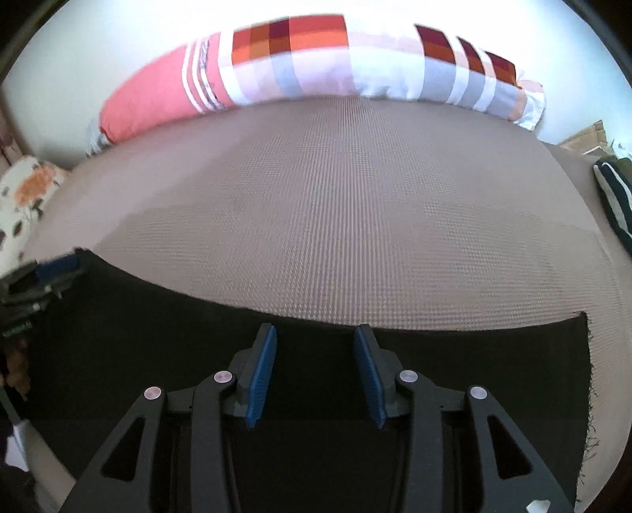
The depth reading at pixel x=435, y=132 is 24.5 centimetres.
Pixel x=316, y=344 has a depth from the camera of 13.7 centimetres.
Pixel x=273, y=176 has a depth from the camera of 22.2 centimetres.
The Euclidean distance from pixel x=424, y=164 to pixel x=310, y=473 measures 27.0 centimetres.
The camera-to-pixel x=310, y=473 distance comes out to 9.5 centimetres.
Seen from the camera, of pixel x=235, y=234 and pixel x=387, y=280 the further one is pixel x=235, y=234.
